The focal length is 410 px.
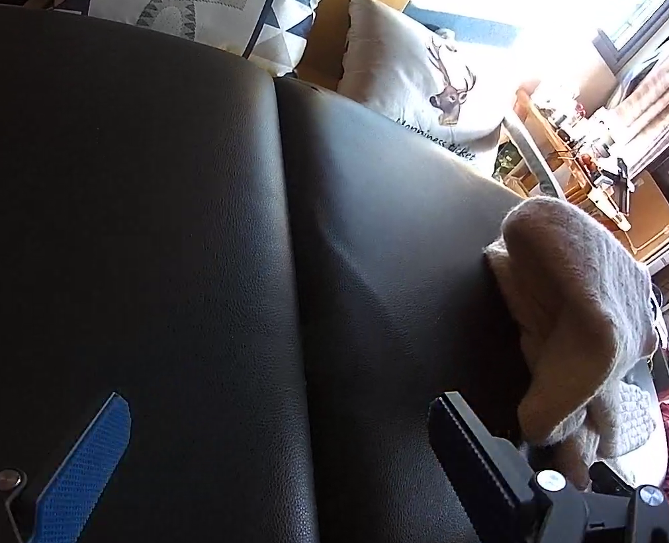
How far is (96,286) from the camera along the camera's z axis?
17.9cm

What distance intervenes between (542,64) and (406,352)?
1.546m

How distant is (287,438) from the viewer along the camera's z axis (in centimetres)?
19.7

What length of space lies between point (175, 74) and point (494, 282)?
365 mm

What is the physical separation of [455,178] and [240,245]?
33.2 centimetres

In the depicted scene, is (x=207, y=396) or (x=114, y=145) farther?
(x=114, y=145)

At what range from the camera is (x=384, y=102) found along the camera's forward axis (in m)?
0.779

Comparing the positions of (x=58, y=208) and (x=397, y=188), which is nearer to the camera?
(x=58, y=208)

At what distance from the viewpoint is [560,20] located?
1154 millimetres

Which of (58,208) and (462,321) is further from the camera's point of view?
(462,321)

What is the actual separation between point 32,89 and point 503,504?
1.112 ft

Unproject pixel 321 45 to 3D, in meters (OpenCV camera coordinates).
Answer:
(-0.014, -0.496, 0.795)

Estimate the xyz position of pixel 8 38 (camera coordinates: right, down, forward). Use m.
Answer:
(-0.266, -0.203, 0.215)

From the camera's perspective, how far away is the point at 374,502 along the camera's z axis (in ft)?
0.665

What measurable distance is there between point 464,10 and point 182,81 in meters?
0.889

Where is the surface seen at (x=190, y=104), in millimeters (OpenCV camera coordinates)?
(-111, -135, 289)

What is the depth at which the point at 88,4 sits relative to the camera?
503mm

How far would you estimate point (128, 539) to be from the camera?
5.04 inches

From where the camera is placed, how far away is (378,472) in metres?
0.214

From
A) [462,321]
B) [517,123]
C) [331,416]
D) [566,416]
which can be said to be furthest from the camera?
[517,123]

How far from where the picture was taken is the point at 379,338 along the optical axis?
26.9cm

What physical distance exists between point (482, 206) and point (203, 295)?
392 millimetres

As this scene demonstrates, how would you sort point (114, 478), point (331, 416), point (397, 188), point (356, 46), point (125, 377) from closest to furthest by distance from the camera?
point (114, 478), point (125, 377), point (331, 416), point (397, 188), point (356, 46)
